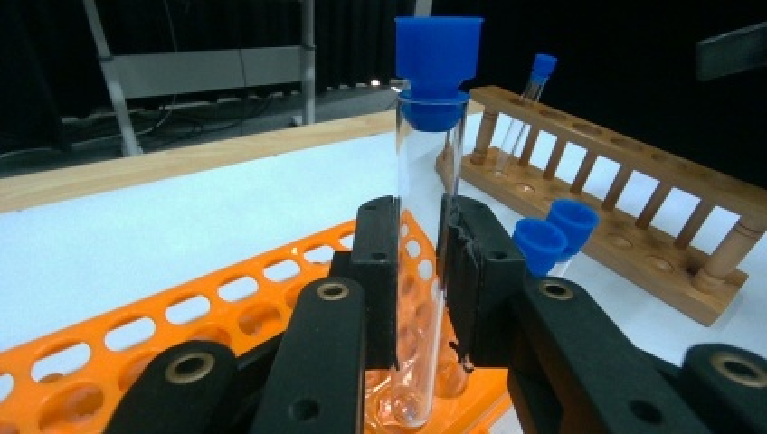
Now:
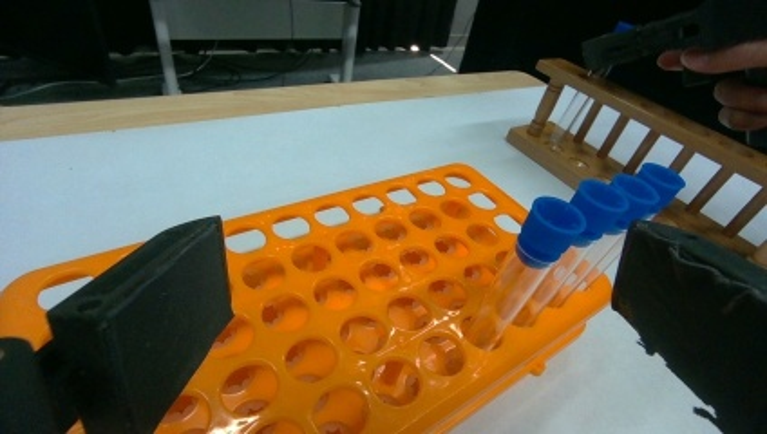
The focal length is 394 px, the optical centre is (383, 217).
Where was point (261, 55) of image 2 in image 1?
[223, 104]
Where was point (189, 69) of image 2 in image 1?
[148, 126]
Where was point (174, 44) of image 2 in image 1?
[131, 103]
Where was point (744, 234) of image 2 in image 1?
[695, 243]
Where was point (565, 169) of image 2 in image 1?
[511, 195]
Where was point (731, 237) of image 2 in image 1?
[684, 248]
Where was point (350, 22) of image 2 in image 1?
[306, 65]
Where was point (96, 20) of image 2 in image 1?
[45, 87]
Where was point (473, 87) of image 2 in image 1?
hidden
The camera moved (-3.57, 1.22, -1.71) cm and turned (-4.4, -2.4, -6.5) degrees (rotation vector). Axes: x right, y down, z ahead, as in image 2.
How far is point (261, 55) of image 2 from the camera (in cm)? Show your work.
Same point in image 1: (223, 104)
Lens distortion: small
Without the rotation = (223, 104) rotated by (4.4, 2.4, 6.5) degrees = (253, 56)
Parallax in x = 253 - 261 = -8 px, too small to triangulate
Depth by eye ~ 205.1 cm
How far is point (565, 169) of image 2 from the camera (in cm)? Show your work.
Same point in image 1: (511, 195)
Lens distortion: small
Without the rotation = (511, 195) rotated by (4.4, 2.4, 6.5) degrees = (534, 180)
Parallax in x = 534 - 565 = -31 px
Pixels from centre = 534 - 383 = 151 px
Depth = (focal length * move right - pixels from centre * move ahead) / parallax = (394 * (-3.57) - 151 * (-1.71)) / (-31) = (-1406.58 - (-258.21)) / (-31) = -1148.37 / (-31) = 37.0 cm
